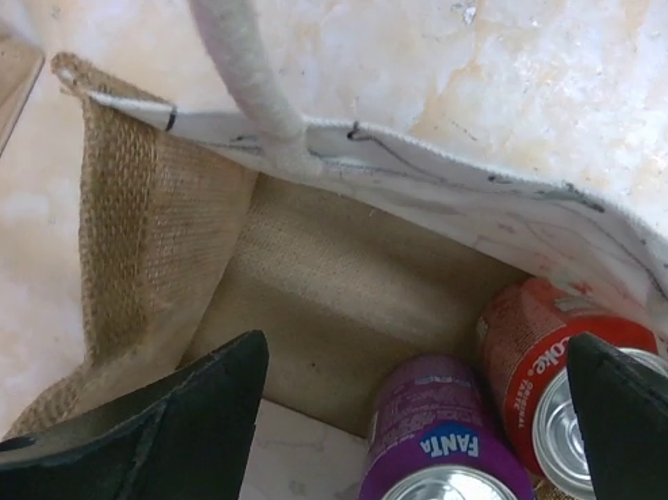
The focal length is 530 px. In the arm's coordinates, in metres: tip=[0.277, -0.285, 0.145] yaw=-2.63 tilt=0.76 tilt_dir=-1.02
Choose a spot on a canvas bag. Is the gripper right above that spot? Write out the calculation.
Canvas bag: at (138, 214)
Where the gripper would land: (428, 290)
Gap right in the picture ~ -0.070 m
Gap up in the picture ~ 0.038 m
Picture right, in the arm's axes = (cos(yaw), sin(yaw)) = (cos(-2.63), sin(-2.63)) = (-0.872, -0.490)
Picture up, in the arm's axes = (-sin(yaw), cos(yaw)) = (0.490, -0.872)
Move = gap right * picture right + gap up * picture up = -0.070 * (-0.872, -0.490) + 0.038 * (0.490, -0.872) = (0.080, 0.001) m
New position = tip + move = (0.277, -0.285) + (0.080, 0.001) = (0.357, -0.284) m
Distance to move = sqrt(0.080**2 + 0.001**2) = 0.080 m
Lined up (within 0.02 m)? 0.080 >= 0.02, so no
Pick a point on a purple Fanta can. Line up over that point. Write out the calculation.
Purple Fanta can: at (445, 493)
Where the gripper would land: (428, 290)
Gap right in the picture ~ 0.008 m
Gap up in the picture ~ -0.054 m
Picture right, in the arm's axes = (cos(yaw), sin(yaw)) = (cos(-2.63), sin(-2.63)) = (-0.872, -0.490)
Picture up, in the arm's axes = (-sin(yaw), cos(yaw)) = (0.490, -0.872)
Move = gap right * picture right + gap up * picture up = 0.008 * (-0.872, -0.490) + (-0.054) * (0.490, -0.872) = (-0.033, 0.043) m
New position = tip + move = (0.277, -0.285) + (-0.033, 0.043) = (0.244, -0.242) m
Distance to move = sqrt((-0.033)**2 + 0.043**2) = 0.054 m
Lined up before moving (within 0.02 m)? 0.054 >= 0.02, so no
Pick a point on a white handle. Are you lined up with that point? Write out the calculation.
White handle: at (238, 50)
Where the gripper would land: (428, 290)
Gap right in the picture ~ -0.025 m
Gap up in the picture ~ 0.062 m
Picture right, in the arm's axes = (cos(yaw), sin(yaw)) = (cos(-2.63), sin(-2.63)) = (-0.872, -0.490)
Picture up, in the arm's axes = (-sin(yaw), cos(yaw)) = (0.490, -0.872)
Move = gap right * picture right + gap up * picture up = -0.025 * (-0.872, -0.490) + 0.062 * (0.490, -0.872) = (0.052, -0.042) m
New position = tip + move = (0.277, -0.285) + (0.052, -0.042) = (0.329, -0.327) m
Distance to move = sqrt(0.052**2 + (-0.042)**2) = 0.067 m
Lined up (within 0.02 m)? 0.067 >= 0.02, so no
